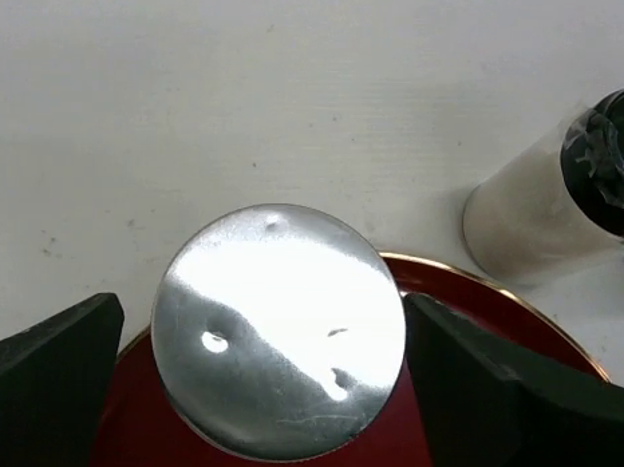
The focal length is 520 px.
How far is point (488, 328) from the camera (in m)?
0.275
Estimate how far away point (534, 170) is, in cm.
23.1
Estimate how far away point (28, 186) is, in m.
0.273
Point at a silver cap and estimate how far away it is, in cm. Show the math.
Pixel: (277, 317)
Edge pixels: (278, 205), (278, 460)
Span in pixels = 460 - 205 = 255 px
Physical span ≈ 5.7 cm
Distance = focal length · physical span / span in pixels = 520 · 5.7 / 255 = 11.6 cm
